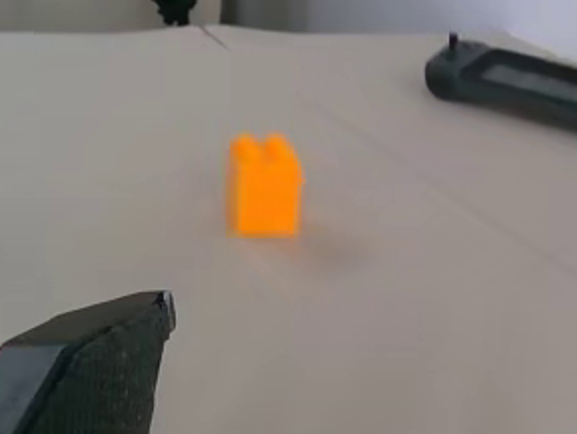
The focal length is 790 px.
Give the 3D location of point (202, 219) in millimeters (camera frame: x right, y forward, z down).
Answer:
(-42, 413, 1)

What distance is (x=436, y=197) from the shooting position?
0.461 m

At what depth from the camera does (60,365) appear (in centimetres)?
7.5

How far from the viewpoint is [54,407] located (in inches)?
2.81

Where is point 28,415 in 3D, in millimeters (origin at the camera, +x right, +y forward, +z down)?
(-21, 69, 17)

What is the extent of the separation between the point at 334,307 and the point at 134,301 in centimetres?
24.3

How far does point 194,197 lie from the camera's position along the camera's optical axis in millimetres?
437

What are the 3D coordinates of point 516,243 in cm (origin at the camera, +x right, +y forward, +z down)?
(12.2, 41.1, 1.4)

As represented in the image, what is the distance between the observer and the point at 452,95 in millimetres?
644

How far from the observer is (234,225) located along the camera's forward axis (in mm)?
397

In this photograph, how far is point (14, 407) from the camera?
0.070 m

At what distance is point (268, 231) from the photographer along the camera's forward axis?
0.390 meters

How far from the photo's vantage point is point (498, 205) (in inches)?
18.04
